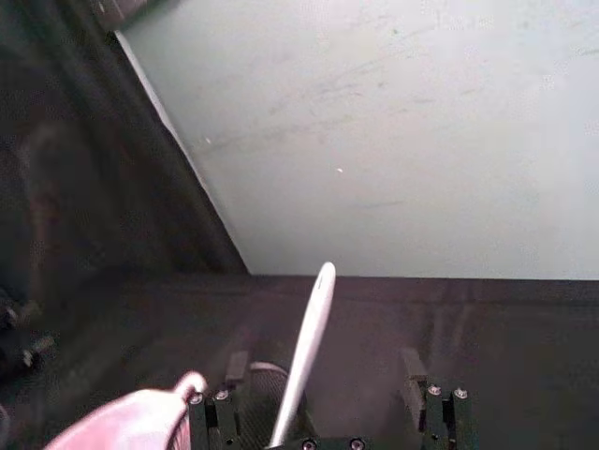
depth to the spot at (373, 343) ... 37.1 centimetres
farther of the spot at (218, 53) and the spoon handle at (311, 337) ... The spot at (218, 53)
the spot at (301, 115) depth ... 74.8 centimetres
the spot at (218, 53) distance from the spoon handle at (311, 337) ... 72.7 centimetres
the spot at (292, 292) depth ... 50.0 centimetres
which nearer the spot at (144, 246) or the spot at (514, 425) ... The spot at (514, 425)
